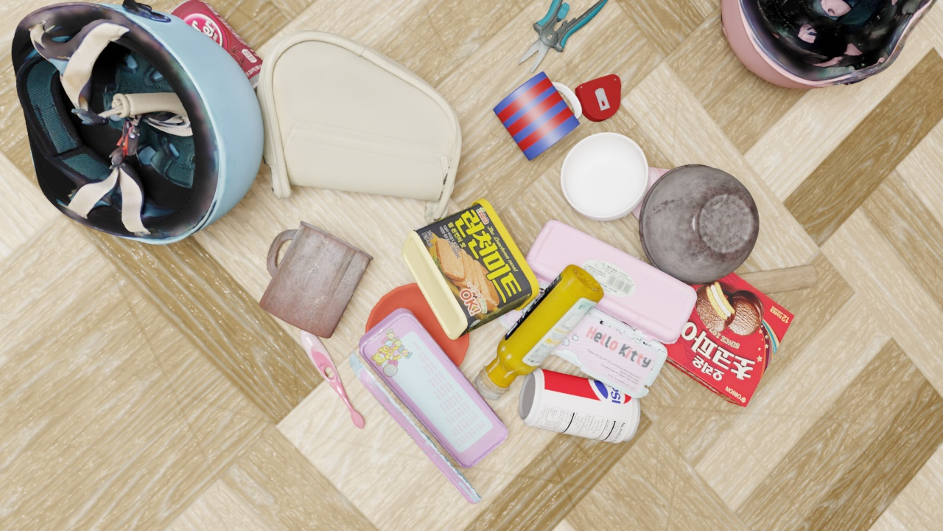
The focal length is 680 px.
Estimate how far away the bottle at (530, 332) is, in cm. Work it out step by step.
Edges: (590, 275), (482, 395)
True size ≈ 18.7 cm
Size in the image = √((590 - 482)² + (395 - 275)²) = 161 px
Distance from the camera = focal length × true size / size in the image = 680 × 18.7 / 161 = 79.0 cm
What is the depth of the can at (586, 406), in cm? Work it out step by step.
Edges: (520, 394), (640, 419)
True size ≈ 14.8 cm
Size in the image = √((640 - 520)² + (419 - 394)²) = 123 px
Distance from the camera = focal length × true size / size in the image = 680 × 14.8 / 123 = 81.8 cm
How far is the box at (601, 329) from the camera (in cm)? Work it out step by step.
Edges: (526, 255), (677, 337)
True size ≈ 20.3 cm
Size in the image = √((677 - 526)² + (337 - 255)²) = 172 px
Distance from the camera = focal length × true size / size in the image = 680 × 20.3 / 172 = 80.3 cm
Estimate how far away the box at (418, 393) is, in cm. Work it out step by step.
Edges: (355, 351), (480, 499)
True size ≈ 21.1 cm
Size in the image = √((480 - 355)² + (499 - 351)²) = 194 px
Distance from the camera = focal length × true size / size in the image = 680 × 21.1 / 194 = 74.0 cm
